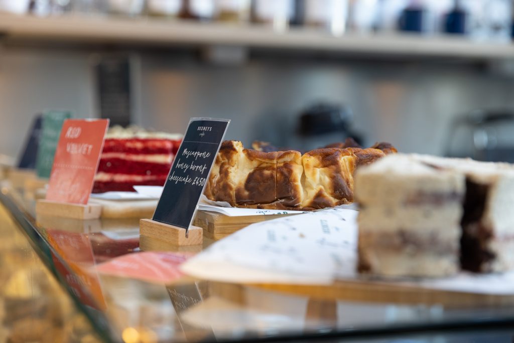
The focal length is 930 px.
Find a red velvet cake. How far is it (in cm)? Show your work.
Location: (134, 158)
Edge pixels: (94, 178), (180, 139)
Apparent size = √((180 − 94)² + (178 − 139)²) = 94 px
Real size ≈ 13.8 cm
Distance from the camera = focal length × real size ÷ apparent size = 930 × 13.8 ÷ 94 = 136.5 cm
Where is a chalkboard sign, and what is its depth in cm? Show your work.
Location: (190, 171)
Edge pixels: (168, 223), (213, 119)
Apparent size = √((213 − 168)² + (223 − 119)²) = 113 px
Real size ≈ 12.8 cm
Distance from the camera = focal length × real size ÷ apparent size = 930 × 12.8 ÷ 113 = 105.3 cm
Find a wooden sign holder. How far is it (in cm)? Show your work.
Location: (68, 210)
Edge pixels: (35, 207), (101, 212)
Apparent size = √((101 − 35)² + (212 − 207)²) = 66 px
Real size ≈ 8.8 cm
Distance from the camera = focal length × real size ÷ apparent size = 930 × 8.8 ÷ 66 = 124.0 cm
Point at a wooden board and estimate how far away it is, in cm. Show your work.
Location: (227, 223)
Edge pixels: (193, 223), (294, 215)
Apparent size = √((294 − 193)² + (223 − 215)²) = 101 px
Real size ≈ 11.7 cm
Distance from the camera = focal length × real size ÷ apparent size = 930 × 11.7 ÷ 101 = 107.7 cm
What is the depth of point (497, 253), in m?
0.845
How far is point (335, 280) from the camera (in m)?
0.811
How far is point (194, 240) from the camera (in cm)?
101.9
